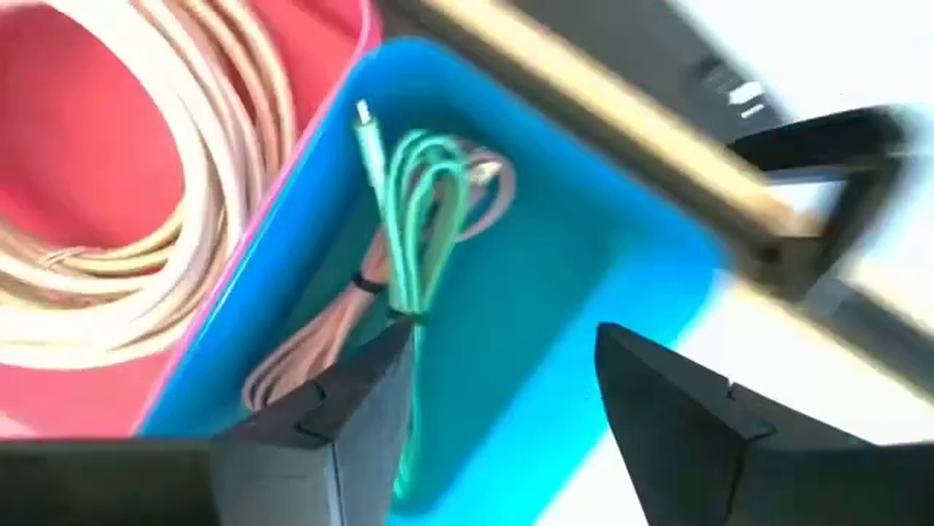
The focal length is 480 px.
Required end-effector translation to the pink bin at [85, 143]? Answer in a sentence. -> From the current fingertip position, the pink bin at [85, 143] is reached by moving 7.1 inches left, 1.2 inches up and 4.6 inches forward.
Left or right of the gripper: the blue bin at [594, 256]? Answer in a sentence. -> Horizontally, the blue bin at [594, 256] is offset from the gripper to the right.
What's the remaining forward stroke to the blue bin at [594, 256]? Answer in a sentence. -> Measured along the approach axis, the fingertips are short of the blue bin at [594, 256] by 3.8 inches.
